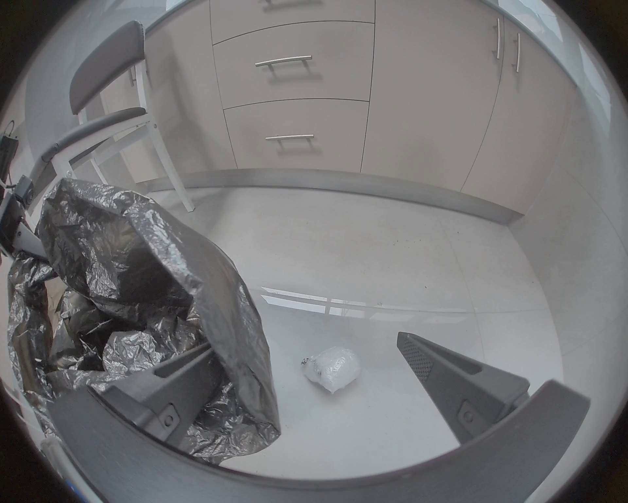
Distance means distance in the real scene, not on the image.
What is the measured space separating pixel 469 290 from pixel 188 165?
1099 mm

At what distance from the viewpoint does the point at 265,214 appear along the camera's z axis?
56.0 cm

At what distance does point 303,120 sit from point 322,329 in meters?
0.550

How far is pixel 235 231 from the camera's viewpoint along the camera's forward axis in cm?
51.0

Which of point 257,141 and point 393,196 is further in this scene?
point 393,196

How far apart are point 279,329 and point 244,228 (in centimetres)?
34.2

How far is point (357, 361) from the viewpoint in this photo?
0.784ft

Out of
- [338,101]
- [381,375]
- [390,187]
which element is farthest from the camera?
[390,187]

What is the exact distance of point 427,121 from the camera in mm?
345

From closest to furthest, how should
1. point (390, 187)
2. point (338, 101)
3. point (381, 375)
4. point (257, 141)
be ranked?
point (381, 375), point (338, 101), point (257, 141), point (390, 187)

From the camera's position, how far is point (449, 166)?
421 mm

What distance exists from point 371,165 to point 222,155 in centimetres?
53.4

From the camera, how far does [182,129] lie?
1.489ft

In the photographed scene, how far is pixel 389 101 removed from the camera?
0.336 m

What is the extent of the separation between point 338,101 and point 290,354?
2.017 ft

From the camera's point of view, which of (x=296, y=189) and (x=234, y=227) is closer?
(x=234, y=227)

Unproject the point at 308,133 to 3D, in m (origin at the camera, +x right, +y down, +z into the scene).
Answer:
(-0.015, -0.357, 0.448)

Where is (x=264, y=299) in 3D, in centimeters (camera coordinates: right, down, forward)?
(-11.0, 10.6, 36.3)

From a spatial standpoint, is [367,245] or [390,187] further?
[390,187]

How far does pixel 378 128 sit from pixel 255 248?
492 millimetres

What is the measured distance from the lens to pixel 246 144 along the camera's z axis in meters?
0.497

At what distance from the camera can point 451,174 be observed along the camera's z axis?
43.5cm

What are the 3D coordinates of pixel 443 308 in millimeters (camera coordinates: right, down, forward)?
(310, 137, 332)
